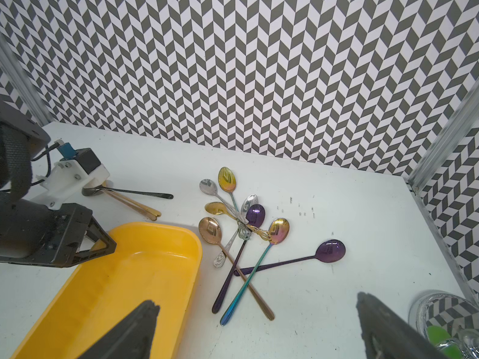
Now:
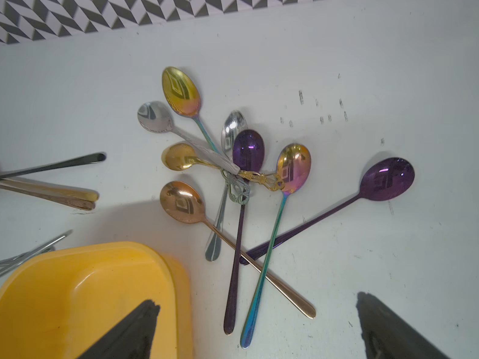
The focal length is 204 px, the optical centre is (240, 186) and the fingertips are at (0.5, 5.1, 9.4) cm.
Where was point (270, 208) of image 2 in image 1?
[260, 249]
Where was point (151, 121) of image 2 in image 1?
[207, 187]
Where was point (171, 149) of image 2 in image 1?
[212, 204]
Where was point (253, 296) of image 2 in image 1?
[236, 296]
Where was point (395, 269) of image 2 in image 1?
[331, 306]
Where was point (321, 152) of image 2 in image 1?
[296, 228]
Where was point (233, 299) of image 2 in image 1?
[223, 294]
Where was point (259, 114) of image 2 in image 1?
[265, 201]
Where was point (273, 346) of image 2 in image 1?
[241, 332]
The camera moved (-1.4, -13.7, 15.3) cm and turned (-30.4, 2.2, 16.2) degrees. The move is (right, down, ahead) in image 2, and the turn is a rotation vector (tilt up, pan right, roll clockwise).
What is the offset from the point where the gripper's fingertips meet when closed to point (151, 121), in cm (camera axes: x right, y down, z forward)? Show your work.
Same point in image 1: (207, 187)
Lens distortion: small, but non-square pixels can throw off triangulation
Estimated depth ≈ 28.6 cm
Right of the camera ≈ -12.6 cm
Down from the camera ≈ -8.6 cm
Offset = (right, down, depth) - fingertips = (-12.6, -8.6, 28.6) - (0.5, 5.1, 9.4) = (-13.1, -13.7, 19.2) cm
Would closing now pinch that exact spot? no
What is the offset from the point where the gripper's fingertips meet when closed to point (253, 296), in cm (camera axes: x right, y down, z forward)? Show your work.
Same point in image 1: (236, 296)
Lens distortion: small
Corrected for the turn = (236, 296) rotated by (30.4, -2.2, -16.2) degrees = (242, 178)
Shift in y = 178 - 296 = -118 px
Pixels from centre = 178 - 186 = -8 px
Depth = (focal length · move down - pixels from centre · move ahead) / shift = (204 · (-13.7) - (-8) · 15.3) / (-118) = (-2794.8 - (-122.4)) / (-118) = -2672.4 / (-118) = 22.6 cm
Right of the camera ≈ 1.4 cm
Down from the camera ≈ 11.3 cm
Offset = (right, down, depth) - fingertips = (1.4, 11.3, 22.6) - (0.5, 5.1, 9.4) = (0.9, 6.2, 13.2) cm
Would closing now pinch that exact spot? no
